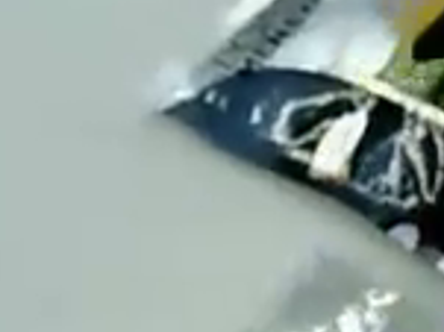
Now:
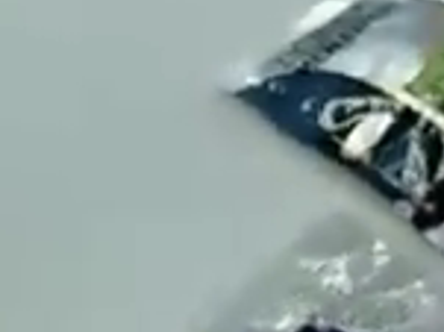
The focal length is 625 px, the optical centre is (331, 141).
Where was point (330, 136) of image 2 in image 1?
[292, 152]
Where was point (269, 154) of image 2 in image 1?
[221, 186]
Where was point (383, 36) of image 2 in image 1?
[340, 11]
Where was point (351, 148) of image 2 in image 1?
[322, 164]
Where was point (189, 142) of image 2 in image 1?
[118, 185]
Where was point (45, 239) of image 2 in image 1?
out of view
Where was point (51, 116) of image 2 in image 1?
out of view
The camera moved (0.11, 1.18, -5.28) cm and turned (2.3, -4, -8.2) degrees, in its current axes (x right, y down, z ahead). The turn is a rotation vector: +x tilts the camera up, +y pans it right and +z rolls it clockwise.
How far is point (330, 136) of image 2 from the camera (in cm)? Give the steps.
Match in image 1: (292, 152)
Lens distortion: small
Without the rotation = (292, 152) rotated by (-2.3, 4, 8.2) degrees = (333, 174)
Disparity in y = 174 - 136 = 38 px
Pixels from centre = 174 - 141 = 33 px
Depth = (focal length * move down - pixels from centre * move ahead) / disparity = (625 * 1.18 - 33 * (-5.28)) / 38 = (737.5 - (-174.24)) / 38 = 911.74 / 38 = 24.0 cm
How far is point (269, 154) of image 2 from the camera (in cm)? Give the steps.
Match in image 1: (221, 186)
Lens distortion: small
Without the rotation = (221, 186) rotated by (-2.3, 4, 8.2) degrees = (258, 198)
Disparity in y = 198 - 154 = 44 px
Pixels from centre = 198 - 141 = 57 px
Depth = (focal length * move down - pixels from centre * move ahead) / disparity = (625 * 1.18 - 57 * (-5.28)) / 44 = (737.5 - (-300.96)) / 44 = 1038.46 / 44 = 23.6 cm
